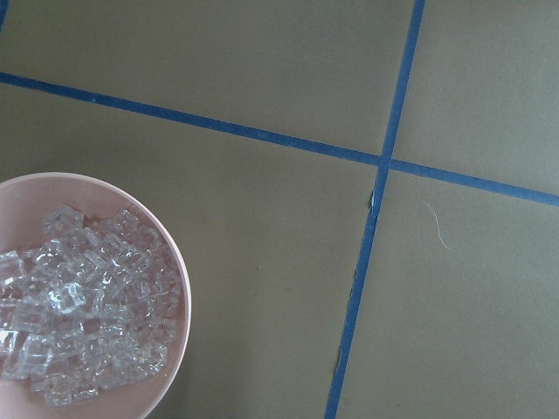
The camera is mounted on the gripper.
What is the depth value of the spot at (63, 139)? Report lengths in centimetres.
The camera is 39.4 centimetres from the spot at (63, 139).
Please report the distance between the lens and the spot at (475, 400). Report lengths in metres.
It's about 0.380 metres away.
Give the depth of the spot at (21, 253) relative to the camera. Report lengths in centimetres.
Estimated at 34.9 centimetres.
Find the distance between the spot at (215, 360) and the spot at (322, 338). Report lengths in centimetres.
Roughly 10.4 centimetres.
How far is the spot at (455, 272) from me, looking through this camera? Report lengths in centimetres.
Looks like 38.7 centimetres.
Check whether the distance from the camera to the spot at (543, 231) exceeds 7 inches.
Yes
